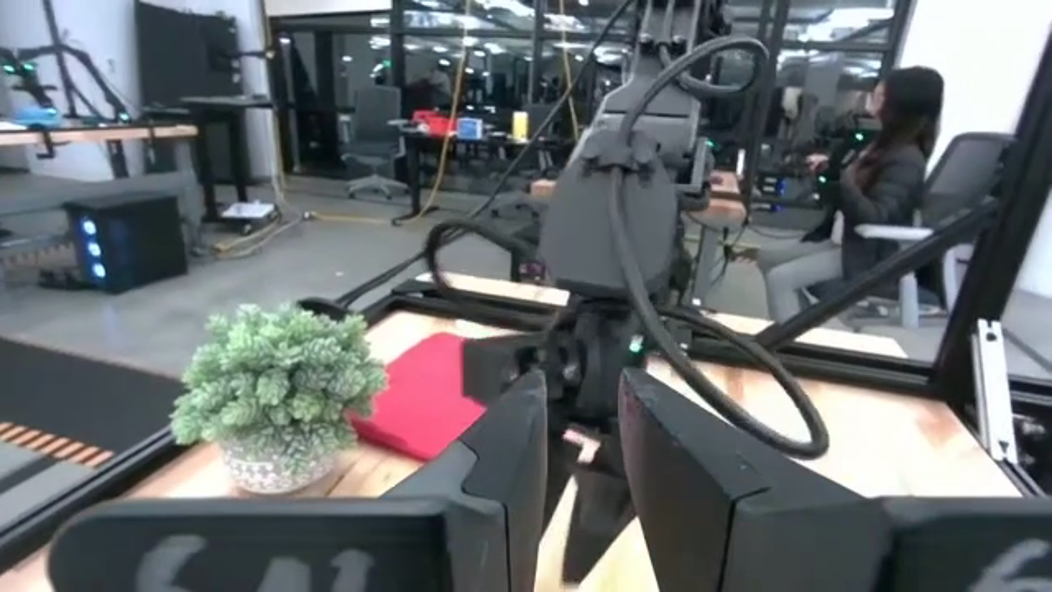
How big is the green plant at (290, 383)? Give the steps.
True size ≈ 13.3 cm
Opposite edges: (190, 366), (371, 397)
Apparent size = √((371 - 190)² + (397 - 366)²) = 184 px
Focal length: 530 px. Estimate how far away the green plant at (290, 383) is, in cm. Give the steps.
Distance from the camera = focal length · true size / apparent size = 530 · 13.3 / 184 = 38.3 cm
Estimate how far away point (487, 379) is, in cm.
28.6
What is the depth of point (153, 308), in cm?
281.8
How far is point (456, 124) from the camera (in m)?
4.52
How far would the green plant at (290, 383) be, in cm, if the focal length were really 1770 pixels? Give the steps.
Distance from the camera = focal length · true size / apparent size = 1770 · 13.3 / 184 = 127.9 cm
